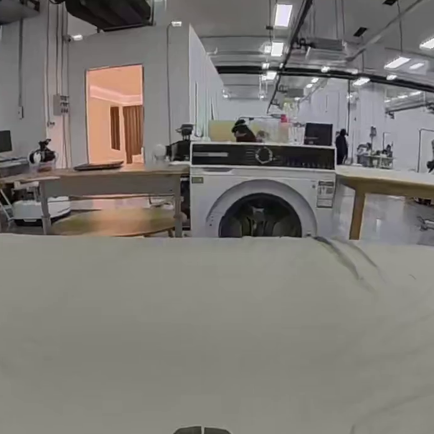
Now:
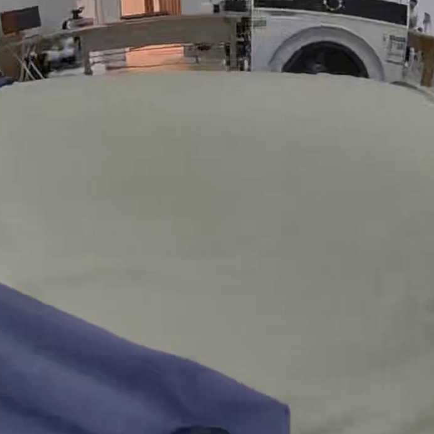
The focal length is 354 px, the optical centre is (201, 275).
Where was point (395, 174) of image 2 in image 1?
[259, 393]
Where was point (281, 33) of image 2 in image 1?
[218, 188]
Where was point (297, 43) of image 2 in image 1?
[233, 196]
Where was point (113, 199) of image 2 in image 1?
[23, 430]
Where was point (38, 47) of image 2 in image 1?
[7, 175]
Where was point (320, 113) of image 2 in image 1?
[220, 311]
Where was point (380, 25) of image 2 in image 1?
[309, 173]
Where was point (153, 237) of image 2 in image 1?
out of view
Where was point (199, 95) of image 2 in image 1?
[120, 288]
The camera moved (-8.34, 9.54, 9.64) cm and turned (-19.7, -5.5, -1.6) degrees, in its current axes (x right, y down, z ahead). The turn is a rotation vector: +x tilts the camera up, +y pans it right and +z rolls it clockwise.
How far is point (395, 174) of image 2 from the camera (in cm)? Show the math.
Match in image 1: (259, 393)
Lens distortion: too large to triangulate
Depth ≈ 29.4 cm
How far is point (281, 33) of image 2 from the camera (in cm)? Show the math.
Match in image 1: (218, 188)
Lens distortion: too large to triangulate
Depth ≈ 108.2 cm
